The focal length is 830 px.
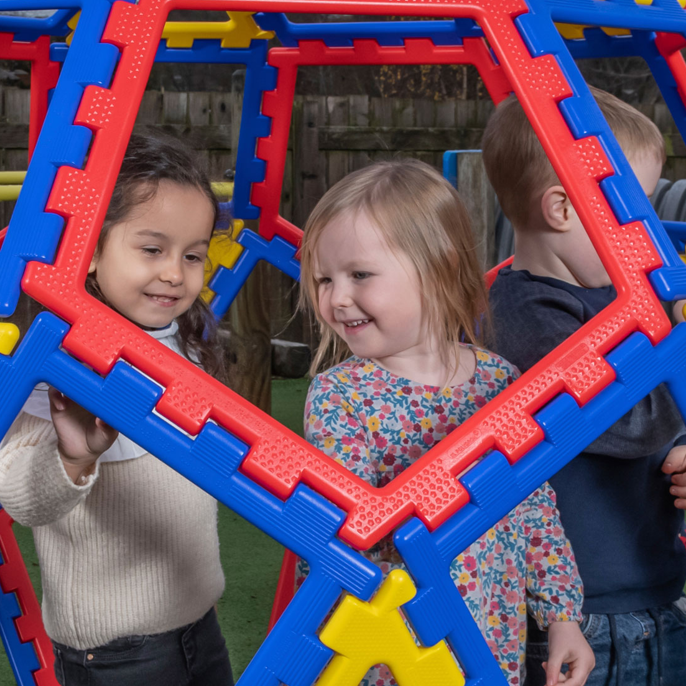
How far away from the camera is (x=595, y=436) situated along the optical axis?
0.65 m

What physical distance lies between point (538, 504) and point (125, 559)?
0.49 meters

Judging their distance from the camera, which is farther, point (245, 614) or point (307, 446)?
point (245, 614)

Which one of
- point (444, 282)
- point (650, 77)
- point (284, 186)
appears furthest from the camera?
point (650, 77)

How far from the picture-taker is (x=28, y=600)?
4.22ft

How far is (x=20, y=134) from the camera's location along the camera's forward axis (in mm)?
3655

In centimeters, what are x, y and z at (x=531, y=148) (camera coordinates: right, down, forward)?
(22, -23, 98)

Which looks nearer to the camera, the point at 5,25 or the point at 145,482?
the point at 145,482

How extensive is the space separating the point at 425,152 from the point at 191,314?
3078 millimetres

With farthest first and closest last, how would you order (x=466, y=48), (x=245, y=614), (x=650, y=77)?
(x=650, y=77) > (x=245, y=614) > (x=466, y=48)

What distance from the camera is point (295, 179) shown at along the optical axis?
3663 mm

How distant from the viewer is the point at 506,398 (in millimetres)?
647

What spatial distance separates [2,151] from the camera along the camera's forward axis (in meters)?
3.66

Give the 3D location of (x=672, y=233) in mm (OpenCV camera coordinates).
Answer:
(544, -181, 1368)

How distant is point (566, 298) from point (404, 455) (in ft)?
0.90

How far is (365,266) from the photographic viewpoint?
0.83m

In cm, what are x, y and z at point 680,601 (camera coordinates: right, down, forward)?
(41, 32, 102)

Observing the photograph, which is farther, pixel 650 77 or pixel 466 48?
pixel 650 77

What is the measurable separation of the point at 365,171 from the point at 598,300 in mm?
310

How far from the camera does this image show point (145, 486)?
39.9 inches

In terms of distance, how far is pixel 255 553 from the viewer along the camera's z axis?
6.98ft

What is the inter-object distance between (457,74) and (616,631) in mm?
5041

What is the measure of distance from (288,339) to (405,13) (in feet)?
11.4
